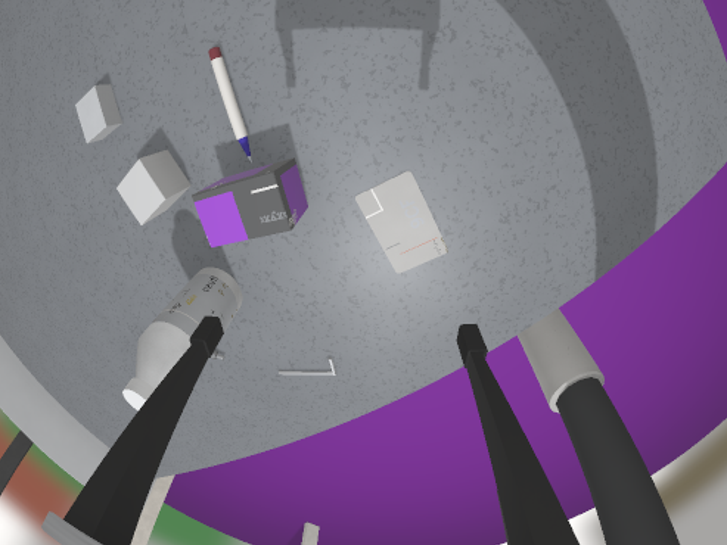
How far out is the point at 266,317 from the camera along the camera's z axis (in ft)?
1.15

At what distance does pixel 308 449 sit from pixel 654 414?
228.2cm

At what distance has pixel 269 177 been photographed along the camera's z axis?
8.50 inches

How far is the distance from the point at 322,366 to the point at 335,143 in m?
0.26

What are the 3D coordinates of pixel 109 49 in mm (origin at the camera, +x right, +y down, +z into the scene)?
(-273, -222, 210)

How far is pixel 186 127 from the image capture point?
25.3 centimetres

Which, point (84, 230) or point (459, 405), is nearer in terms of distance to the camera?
point (84, 230)

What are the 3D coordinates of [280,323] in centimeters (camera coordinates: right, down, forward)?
(-9.2, 5.7, 35.4)

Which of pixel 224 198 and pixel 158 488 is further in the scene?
pixel 158 488

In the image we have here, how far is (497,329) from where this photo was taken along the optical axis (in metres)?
0.34

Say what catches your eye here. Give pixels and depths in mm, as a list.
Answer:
- card (401, 223): 286 mm
- bottle (177, 329): 240 mm
- box (252, 204): 227 mm
- pen (229, 99): 231 mm
- block (152, 186): 237 mm
- hex key (314, 373): 384 mm

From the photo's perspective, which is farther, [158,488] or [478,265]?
[158,488]

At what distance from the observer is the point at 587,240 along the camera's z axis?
281 mm

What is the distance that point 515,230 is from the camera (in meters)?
0.28

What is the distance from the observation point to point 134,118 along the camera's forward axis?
249mm

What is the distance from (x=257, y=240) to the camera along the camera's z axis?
0.31 metres

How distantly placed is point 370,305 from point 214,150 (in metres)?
0.21

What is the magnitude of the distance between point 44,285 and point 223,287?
425 millimetres
